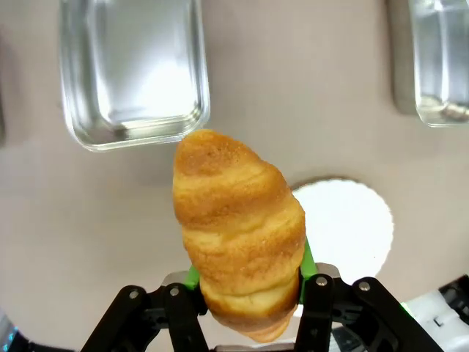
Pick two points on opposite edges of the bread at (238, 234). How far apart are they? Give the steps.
Physical span ~ 5.1 cm
Opposite edges: (188, 253), (302, 210)
Span in the image = sqrt((302 - 188)**2 + (253 - 210)**2) = 122 px
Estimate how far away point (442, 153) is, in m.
0.314
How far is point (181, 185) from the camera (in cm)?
9.7
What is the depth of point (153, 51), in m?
0.235
